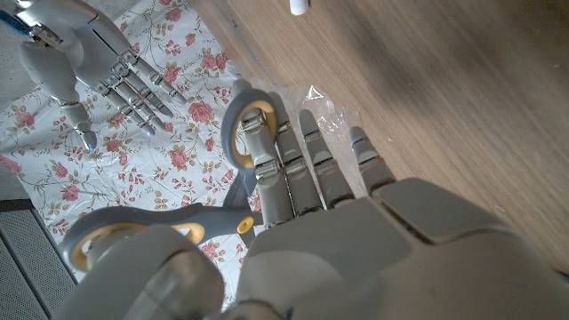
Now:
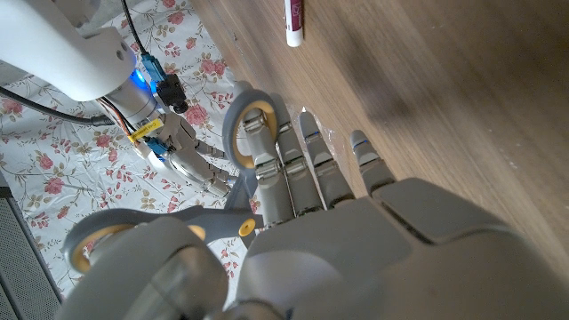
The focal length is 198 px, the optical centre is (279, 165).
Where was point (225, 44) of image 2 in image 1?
[225, 36]
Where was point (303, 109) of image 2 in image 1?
[311, 89]
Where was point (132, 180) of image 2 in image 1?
[143, 181]
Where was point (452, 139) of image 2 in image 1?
[498, 88]
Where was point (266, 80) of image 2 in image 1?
[269, 66]
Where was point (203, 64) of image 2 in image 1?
[204, 60]
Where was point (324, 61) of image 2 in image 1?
[334, 26]
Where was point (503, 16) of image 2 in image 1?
out of view
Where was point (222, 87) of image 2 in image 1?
[225, 81]
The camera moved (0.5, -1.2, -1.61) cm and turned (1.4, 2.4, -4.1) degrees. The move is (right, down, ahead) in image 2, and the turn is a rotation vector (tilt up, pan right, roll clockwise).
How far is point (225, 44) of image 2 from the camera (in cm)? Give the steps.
Match in image 1: (225, 36)
Lens distortion: small, but non-square pixels can throw off triangulation
Depth ≈ 60.1 cm
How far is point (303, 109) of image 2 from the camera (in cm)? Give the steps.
Match in image 1: (311, 89)
Lens distortion: small, but non-square pixels can throw off triangulation
Depth ≈ 33.3 cm
